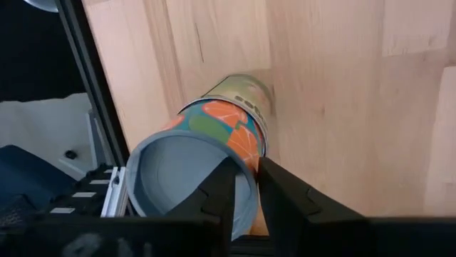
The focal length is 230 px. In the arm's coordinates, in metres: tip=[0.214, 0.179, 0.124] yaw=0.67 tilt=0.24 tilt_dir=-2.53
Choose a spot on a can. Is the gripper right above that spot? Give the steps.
Can: pixel (206, 153)
Going straight down, the gripper lands at: (249, 167)
Offset right in the picture ≈ -0.019 m
Offset up in the picture ≈ 0.009 m
Picture right, in the arm's axes = (cos(yaw), sin(yaw)) = (cos(0.67), sin(0.67)) = (0.784, 0.621)
Picture up, in the arm's axes = (-sin(yaw), cos(yaw)) = (-0.621, 0.784)
Move = offset right * picture right + offset up * picture up = -0.019 * (0.784, 0.621) + 0.009 * (-0.621, 0.784) = (-0.020, -0.005) m
New position = tip + move = (0.214, 0.179) + (-0.020, -0.005) = (0.194, 0.174) m
Distance to move = sqrt((-0.020)^2 + (-0.005)^2) = 0.021 m
Lined up (within 0.02 m)? 0.021 >= 0.02, so no
